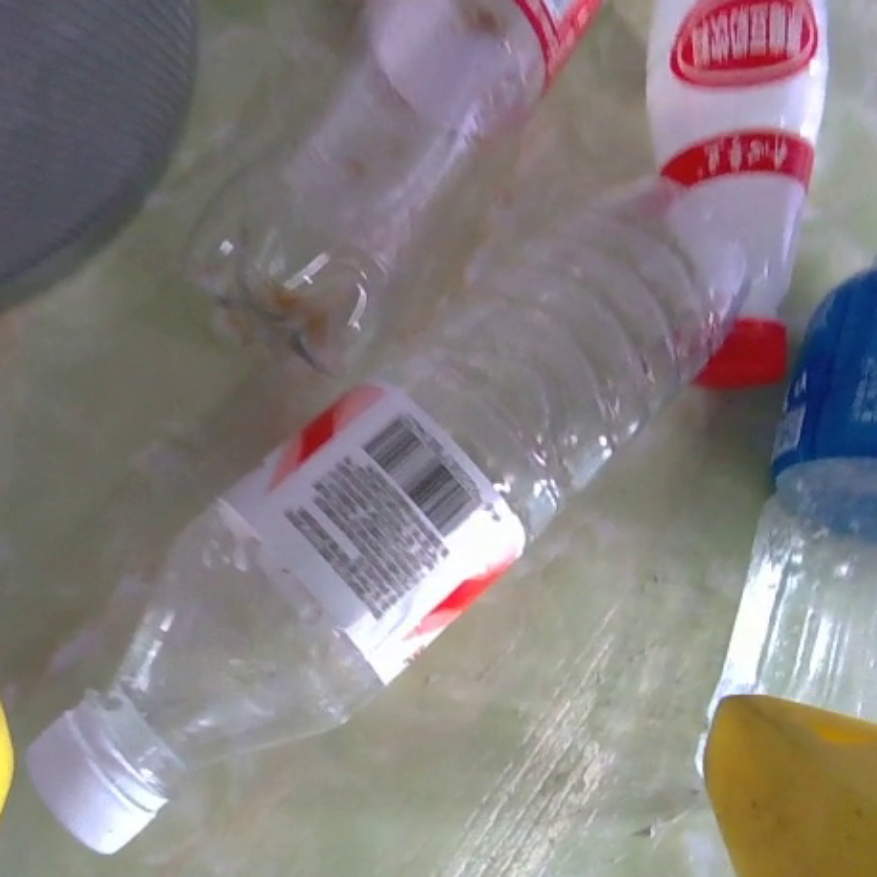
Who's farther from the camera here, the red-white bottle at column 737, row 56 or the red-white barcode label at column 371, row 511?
The red-white bottle is further.
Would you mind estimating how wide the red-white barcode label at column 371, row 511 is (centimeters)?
Around 5.7 centimeters, I'd say.
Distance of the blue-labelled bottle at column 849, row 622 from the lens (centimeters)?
About 24.9 centimeters from the camera.
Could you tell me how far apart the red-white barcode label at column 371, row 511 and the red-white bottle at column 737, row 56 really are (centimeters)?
Roughly 19.0 centimeters in a straight line.
